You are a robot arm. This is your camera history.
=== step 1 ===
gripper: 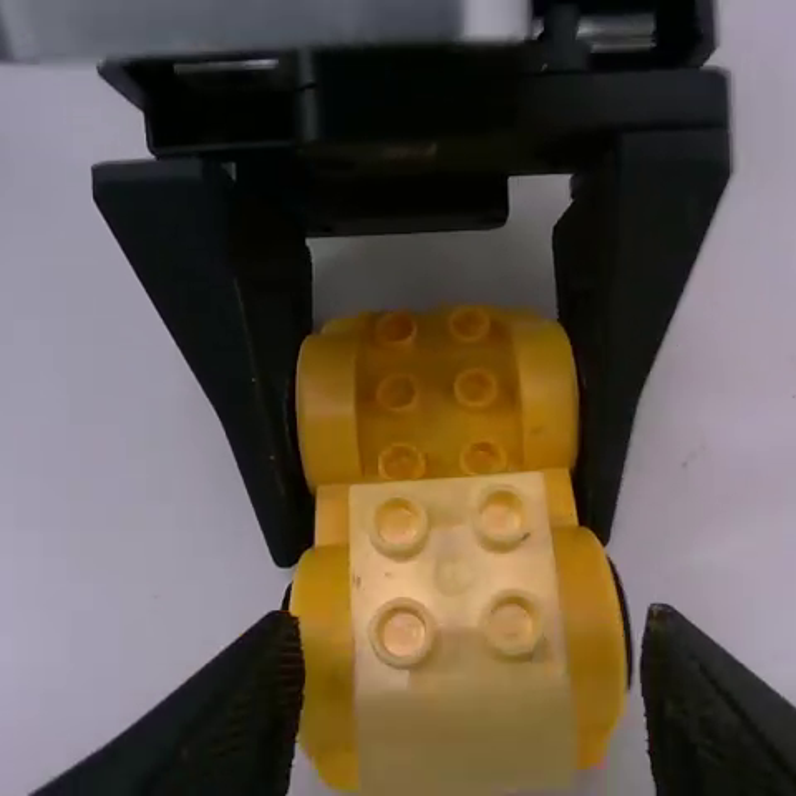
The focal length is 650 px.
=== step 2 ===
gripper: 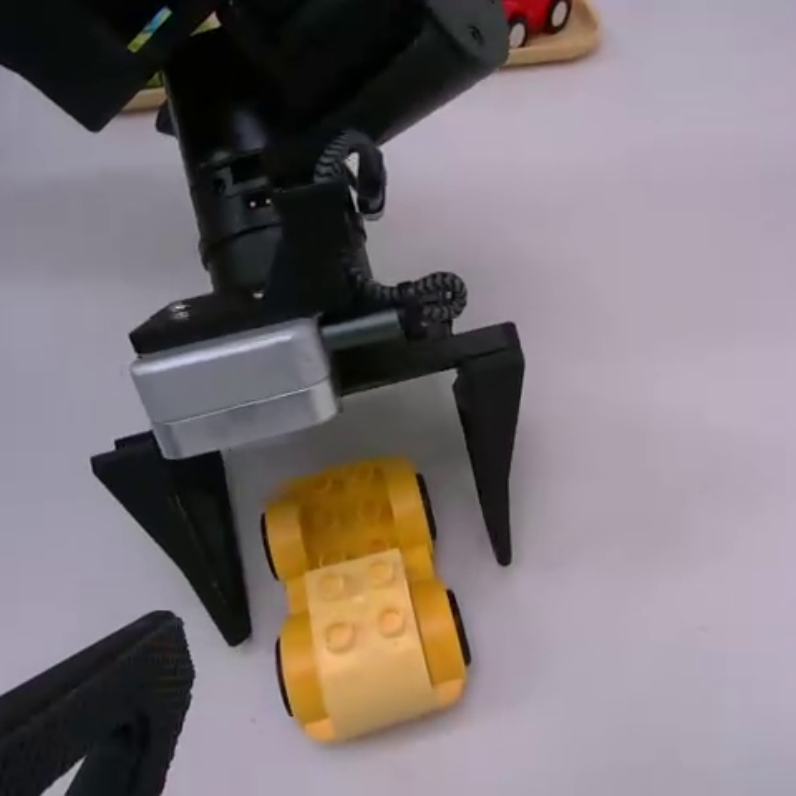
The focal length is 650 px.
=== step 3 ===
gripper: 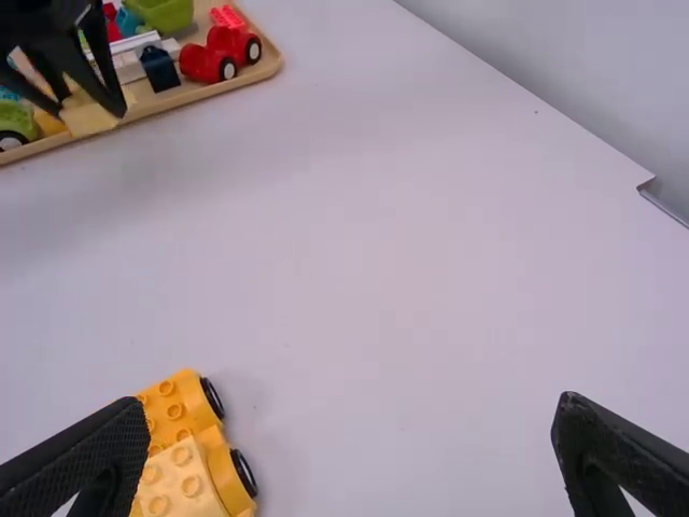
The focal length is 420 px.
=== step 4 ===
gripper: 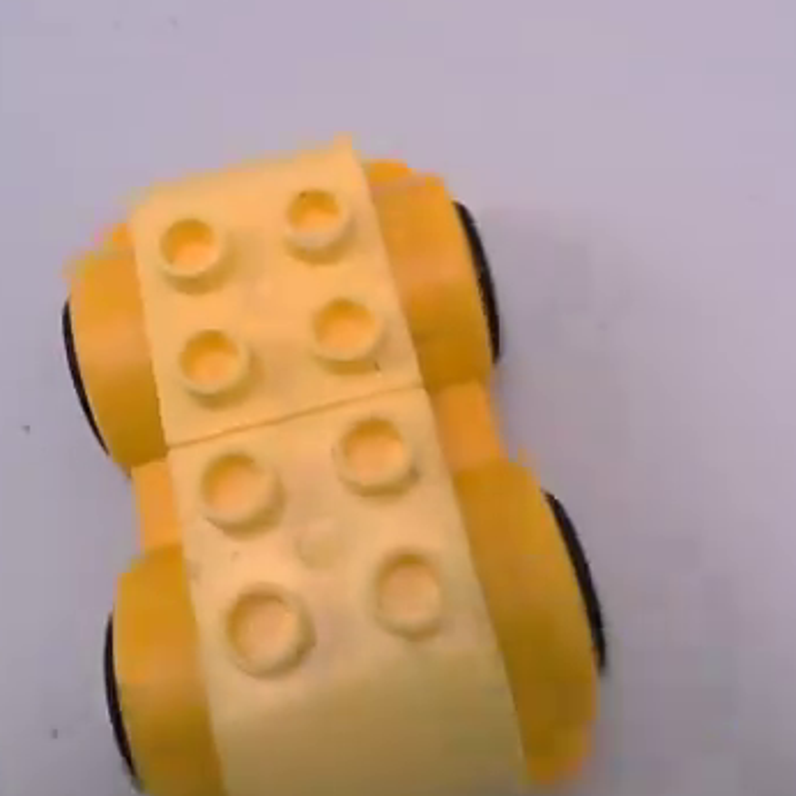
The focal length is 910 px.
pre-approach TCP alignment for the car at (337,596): Left: 0.9cm, up: 1.1cm.
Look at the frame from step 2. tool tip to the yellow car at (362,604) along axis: 8.5cm.
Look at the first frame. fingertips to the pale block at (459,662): Left: 0.2cm, down: 0.4cm, forward: 0.1cm.
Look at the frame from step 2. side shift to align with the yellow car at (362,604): Left: 4.3cm.
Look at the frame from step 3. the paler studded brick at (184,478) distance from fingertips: 14.4cm.
